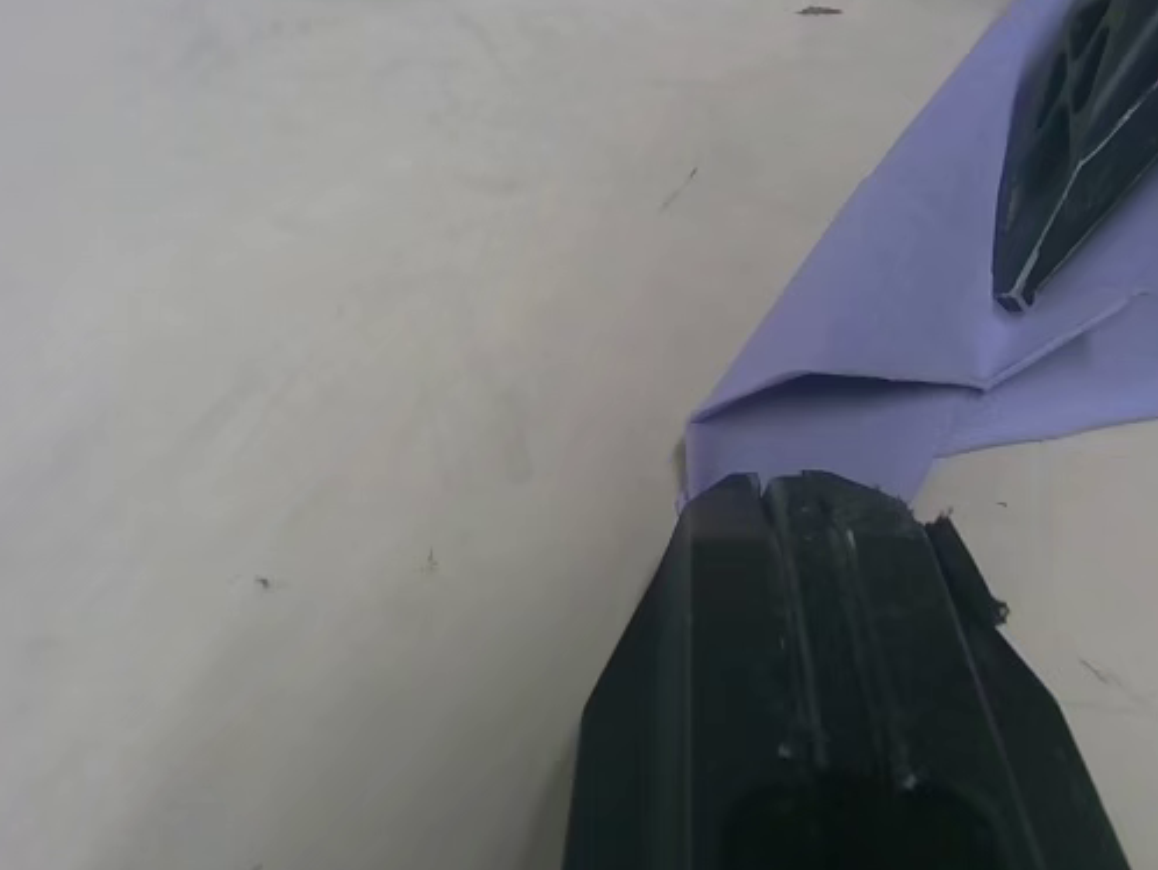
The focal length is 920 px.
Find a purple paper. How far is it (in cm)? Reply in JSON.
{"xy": [887, 361], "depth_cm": 10.6}
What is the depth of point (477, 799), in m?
0.082
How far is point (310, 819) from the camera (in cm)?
8.1
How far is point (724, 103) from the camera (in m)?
0.136
